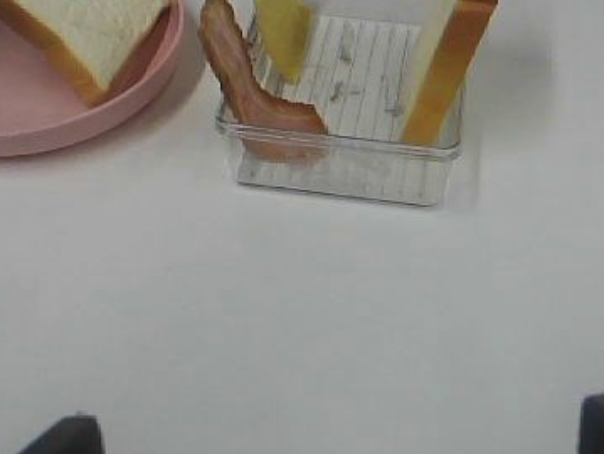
Input: Which of the two, the point at x=293, y=226 or the point at x=313, y=439, is further from the camera?
Output: point at x=293, y=226
Input: Which of the two, the point at x=483, y=332 or the point at x=377, y=93, is further from the camera?
Output: point at x=377, y=93
Input: Which of the two, the point at x=180, y=163 or the point at x=103, y=416, is further from the camera?
Output: point at x=180, y=163
Input: Could you estimate how far the point at x=143, y=76 is from the camera? Give it in millimetres. Number only.
Output: 510
Input: Calculate the distance from the point at x=483, y=332 to the point at x=377, y=93. Give it in millimetres. Number only.
Output: 189
Input: Report the point-to-point distance between the point at x=313, y=439 and the point at x=103, y=416. Give it in millimetres. Number only.
Output: 98
